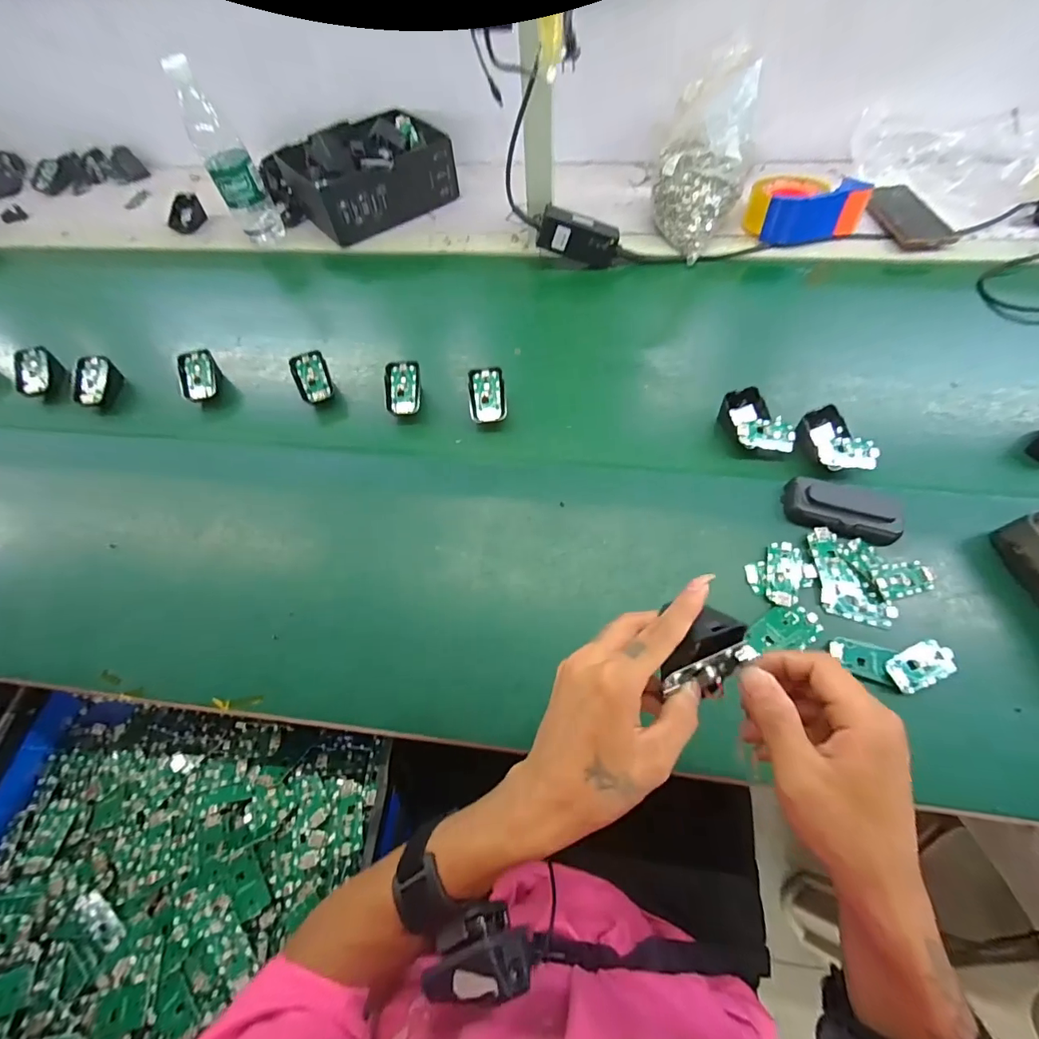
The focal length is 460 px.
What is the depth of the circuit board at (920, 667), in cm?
40.8
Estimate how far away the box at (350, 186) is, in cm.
77.5
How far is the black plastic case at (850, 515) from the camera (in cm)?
46.5
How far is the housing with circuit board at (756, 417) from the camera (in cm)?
53.1
